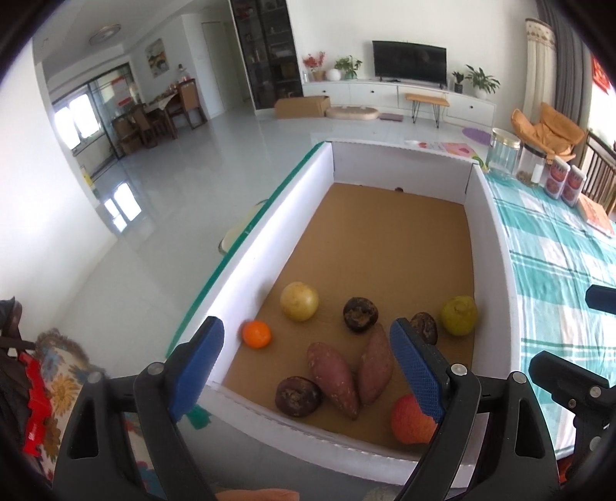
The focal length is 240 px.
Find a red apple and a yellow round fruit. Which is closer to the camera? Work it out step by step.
Red apple: at (408, 422), depth ≈ 15.5 cm
Yellow round fruit: at (299, 307), depth ≈ 27.2 cm
Compare the depths: 15.5 < 27.2
Closer to the camera: red apple
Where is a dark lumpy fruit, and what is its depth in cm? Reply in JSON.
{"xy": [360, 314], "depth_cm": 26.4}
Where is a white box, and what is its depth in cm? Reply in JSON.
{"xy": [496, 239], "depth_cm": 22.2}
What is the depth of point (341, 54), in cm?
207.0
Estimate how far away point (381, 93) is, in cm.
214.8
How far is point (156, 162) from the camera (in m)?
2.534
